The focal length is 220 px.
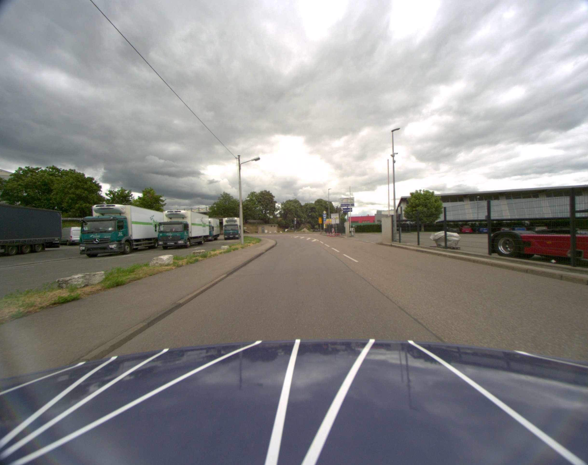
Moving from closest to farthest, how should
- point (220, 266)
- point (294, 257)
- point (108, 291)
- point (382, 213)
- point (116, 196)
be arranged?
point (108, 291), point (220, 266), point (294, 257), point (116, 196), point (382, 213)

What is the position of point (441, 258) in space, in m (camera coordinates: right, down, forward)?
(6.88, 1.21, 10.03)

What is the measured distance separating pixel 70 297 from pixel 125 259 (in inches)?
443

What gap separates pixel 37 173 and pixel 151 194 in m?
19.5

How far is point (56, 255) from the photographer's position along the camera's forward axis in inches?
738

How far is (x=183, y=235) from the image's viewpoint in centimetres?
2044

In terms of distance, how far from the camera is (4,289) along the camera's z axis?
23.4 ft

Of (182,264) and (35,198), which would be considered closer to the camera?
(182,264)

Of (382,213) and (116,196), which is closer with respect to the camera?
(116,196)

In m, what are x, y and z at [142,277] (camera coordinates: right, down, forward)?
(-4.99, 1.49, 7.40)

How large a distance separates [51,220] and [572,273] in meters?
34.3

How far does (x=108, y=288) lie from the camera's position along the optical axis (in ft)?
18.8

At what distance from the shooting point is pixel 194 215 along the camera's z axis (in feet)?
76.2

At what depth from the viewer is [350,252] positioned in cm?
1412

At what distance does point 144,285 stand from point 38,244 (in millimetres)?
22544

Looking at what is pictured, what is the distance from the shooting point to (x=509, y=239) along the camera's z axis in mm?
7659

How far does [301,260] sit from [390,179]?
11.9m

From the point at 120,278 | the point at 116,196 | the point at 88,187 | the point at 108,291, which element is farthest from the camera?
the point at 116,196

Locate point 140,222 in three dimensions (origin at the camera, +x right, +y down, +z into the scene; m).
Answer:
(-13.50, -0.85, 19.70)

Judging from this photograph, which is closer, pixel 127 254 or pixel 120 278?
pixel 120 278

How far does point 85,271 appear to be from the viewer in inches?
401

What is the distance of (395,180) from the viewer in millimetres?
17495

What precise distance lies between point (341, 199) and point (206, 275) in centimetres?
5962
